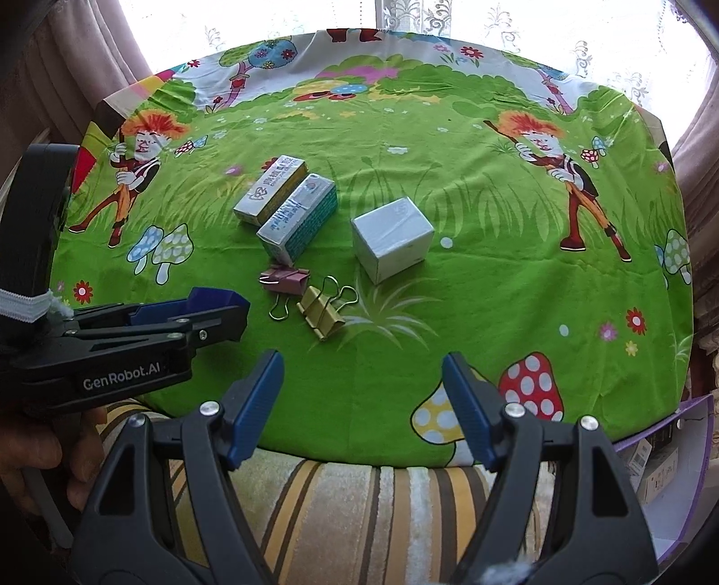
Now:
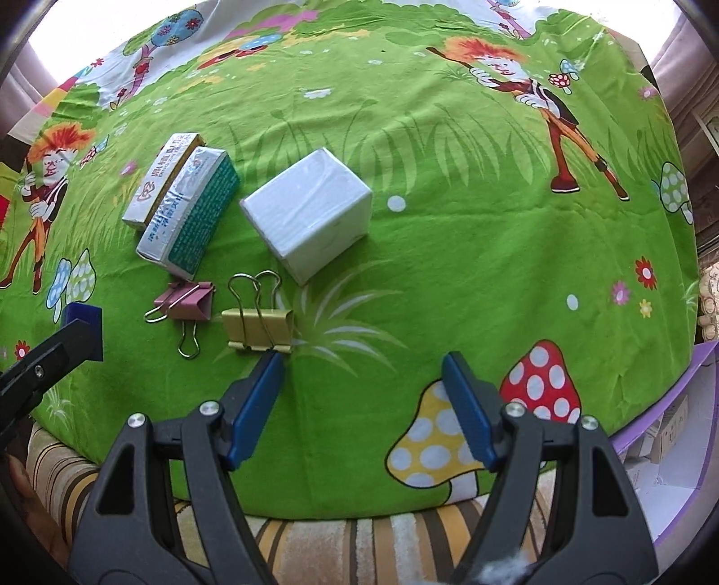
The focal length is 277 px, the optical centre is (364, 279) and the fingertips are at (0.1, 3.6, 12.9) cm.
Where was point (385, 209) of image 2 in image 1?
[438, 245]
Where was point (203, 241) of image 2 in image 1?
[306, 241]
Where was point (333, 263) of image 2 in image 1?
[400, 273]
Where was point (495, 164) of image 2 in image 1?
[520, 224]
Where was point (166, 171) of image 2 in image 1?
[277, 183]
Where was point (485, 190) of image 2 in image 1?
[509, 242]
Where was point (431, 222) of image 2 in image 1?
[467, 259]
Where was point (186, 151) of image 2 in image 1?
[295, 172]
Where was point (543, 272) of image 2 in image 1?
[543, 305]
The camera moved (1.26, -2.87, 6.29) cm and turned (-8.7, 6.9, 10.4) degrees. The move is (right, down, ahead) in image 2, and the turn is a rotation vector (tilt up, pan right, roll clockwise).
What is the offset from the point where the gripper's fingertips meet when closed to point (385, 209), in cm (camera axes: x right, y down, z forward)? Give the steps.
Match in image 1: (438, 245)
Lens distortion: too large to triangulate
Depth by eye ~ 14.6 cm
Right of the camera = (x - centre x) * depth / focal length = (385 - 364) * 14.6 / 277 = 1.1 cm
Down from the camera = (y - centre y) * depth / focal length = (209 - 279) * 14.6 / 277 = -3.7 cm
Offset = (right, down, depth) - fingertips = (1.1, -3.7, 14.6) - (0.1, 3.6, 12.9) = (1.0, -7.3, 1.7) cm
Would the fingertips close on that exact spot? no
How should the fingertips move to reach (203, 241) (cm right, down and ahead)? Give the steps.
Match in image 1: (306, 241)
Lens distortion: too large to triangulate
Depth by eye ~ 13.4 cm
Right of the camera ~ -8.9 cm
Down from the camera ~ -2.1 cm
Offset = (right, down, depth) - fingertips = (-8.9, -2.1, 13.4) - (0.1, 3.6, 12.9) = (-9.0, -5.7, 0.5) cm
Would the fingertips close on that exact spot? no
